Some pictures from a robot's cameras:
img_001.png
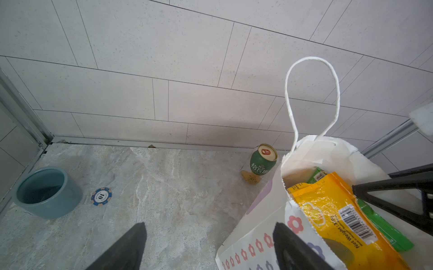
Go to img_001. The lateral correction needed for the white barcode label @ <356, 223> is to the right.
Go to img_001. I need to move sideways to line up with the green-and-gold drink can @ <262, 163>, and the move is 14cm right.
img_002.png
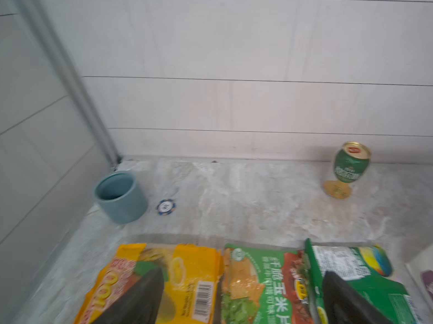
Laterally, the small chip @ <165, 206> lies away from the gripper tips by 16cm left.
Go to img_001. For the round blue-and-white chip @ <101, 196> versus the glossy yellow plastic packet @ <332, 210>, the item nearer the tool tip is the glossy yellow plastic packet.
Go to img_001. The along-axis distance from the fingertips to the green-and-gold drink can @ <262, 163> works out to 27cm.
